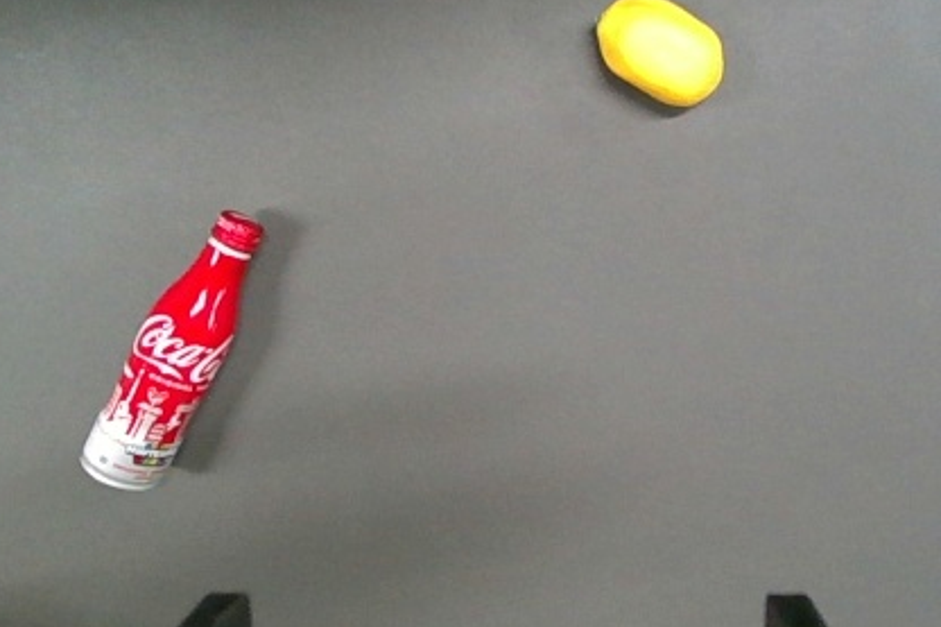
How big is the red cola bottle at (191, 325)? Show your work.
True size ≈ 19.5 cm
Endpoints: (111, 486), (246, 216)
Size in pixels = √((246 − 111)² + (486 − 216)²) = 302 px
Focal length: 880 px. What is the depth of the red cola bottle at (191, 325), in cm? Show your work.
Distance from the camera = focal length × true size ÷ size in pixels = 880 × 19.5 ÷ 302 = 56.8 cm
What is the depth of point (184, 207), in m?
0.564
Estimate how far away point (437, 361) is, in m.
0.593
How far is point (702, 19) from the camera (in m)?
0.556
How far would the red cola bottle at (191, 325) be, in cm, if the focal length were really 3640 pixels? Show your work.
Distance from the camera = focal length × true size ÷ size in pixels = 3640 × 19.5 ÷ 302 = 235.0 cm
